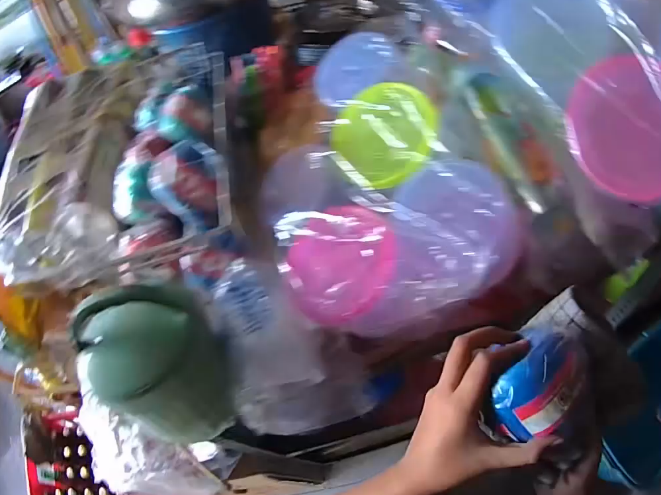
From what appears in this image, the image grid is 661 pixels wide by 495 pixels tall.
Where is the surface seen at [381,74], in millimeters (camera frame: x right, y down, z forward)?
(63, -225, 492)

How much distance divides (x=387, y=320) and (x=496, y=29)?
359mm

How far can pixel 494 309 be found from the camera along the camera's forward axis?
0.457 m

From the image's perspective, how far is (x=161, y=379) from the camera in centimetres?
31.4

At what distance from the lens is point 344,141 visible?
1.460 ft

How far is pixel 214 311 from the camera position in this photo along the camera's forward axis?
1.365 feet

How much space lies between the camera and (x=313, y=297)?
40.6cm

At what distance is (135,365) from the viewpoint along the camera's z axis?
1.026ft

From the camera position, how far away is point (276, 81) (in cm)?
58.0

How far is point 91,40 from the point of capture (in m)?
1.356

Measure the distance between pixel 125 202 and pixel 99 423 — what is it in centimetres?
53.1

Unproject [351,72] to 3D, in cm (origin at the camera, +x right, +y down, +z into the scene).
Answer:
(2.5, -23.1, 50.2)

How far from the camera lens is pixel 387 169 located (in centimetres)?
40.4

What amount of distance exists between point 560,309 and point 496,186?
0.449 feet

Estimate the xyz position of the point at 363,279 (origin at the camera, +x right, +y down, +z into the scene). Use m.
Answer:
(0.031, 0.031, 0.385)
